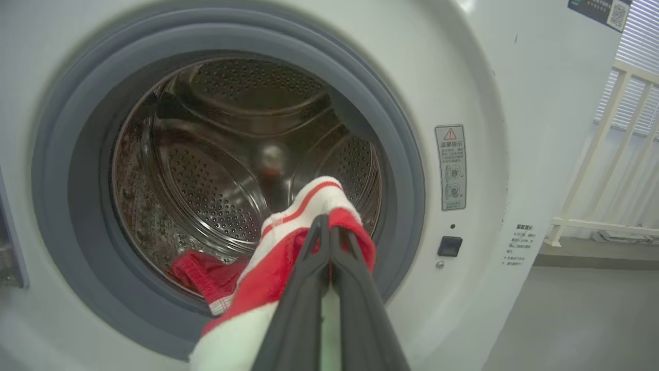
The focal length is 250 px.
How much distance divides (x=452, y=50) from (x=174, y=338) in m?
0.35

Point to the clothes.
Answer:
[304,206]

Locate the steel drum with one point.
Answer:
(215,170)

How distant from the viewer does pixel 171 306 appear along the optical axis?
27.5cm

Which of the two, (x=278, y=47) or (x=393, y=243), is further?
(x=393, y=243)

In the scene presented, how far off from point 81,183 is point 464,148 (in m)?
0.32

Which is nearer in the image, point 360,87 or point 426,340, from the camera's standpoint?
point 360,87

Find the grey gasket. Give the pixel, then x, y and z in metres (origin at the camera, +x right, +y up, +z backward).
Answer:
[67, 170], at (-0.197, 0.021, -0.182)

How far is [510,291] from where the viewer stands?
0.23m

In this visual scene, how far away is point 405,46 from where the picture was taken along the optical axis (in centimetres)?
17.3

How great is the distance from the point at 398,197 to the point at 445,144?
2.19 inches

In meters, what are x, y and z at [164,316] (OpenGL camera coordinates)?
(-0.171, -0.125, -0.258)

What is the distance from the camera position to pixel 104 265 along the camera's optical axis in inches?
9.05

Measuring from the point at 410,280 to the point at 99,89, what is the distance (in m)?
0.29

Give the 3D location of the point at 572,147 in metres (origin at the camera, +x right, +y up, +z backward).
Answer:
(0.202, 0.041, -0.199)

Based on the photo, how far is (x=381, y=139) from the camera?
196 mm

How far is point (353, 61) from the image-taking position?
0.562 feet

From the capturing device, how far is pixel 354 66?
6.79 inches

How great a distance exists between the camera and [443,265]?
22.9 cm
